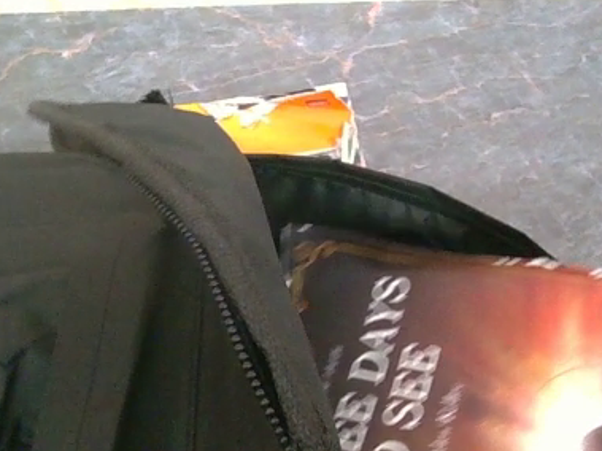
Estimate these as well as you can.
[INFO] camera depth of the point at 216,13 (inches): 23.7
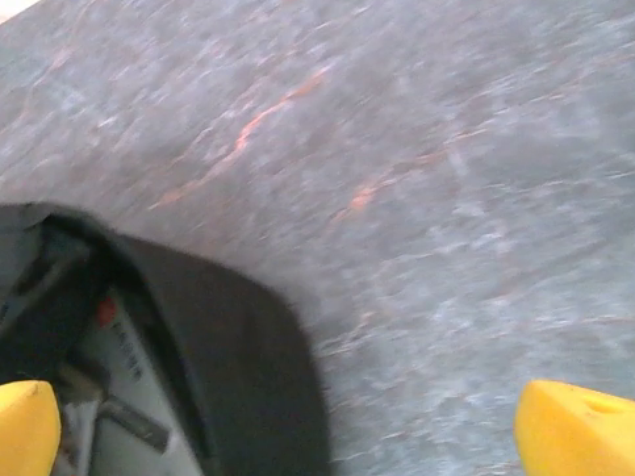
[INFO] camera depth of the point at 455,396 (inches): 10.6
